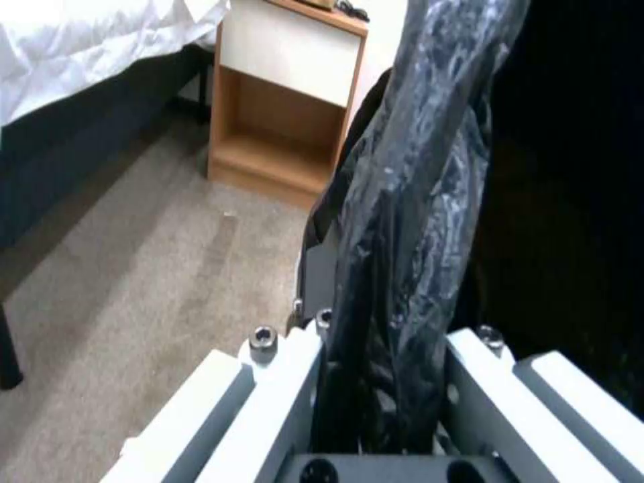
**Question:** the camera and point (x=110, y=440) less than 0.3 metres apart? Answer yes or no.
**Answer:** No

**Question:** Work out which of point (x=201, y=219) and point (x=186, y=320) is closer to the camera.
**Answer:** Point (x=186, y=320)

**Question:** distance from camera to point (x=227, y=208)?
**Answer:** 0.970 metres

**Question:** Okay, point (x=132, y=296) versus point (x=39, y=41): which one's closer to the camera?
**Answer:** Point (x=39, y=41)

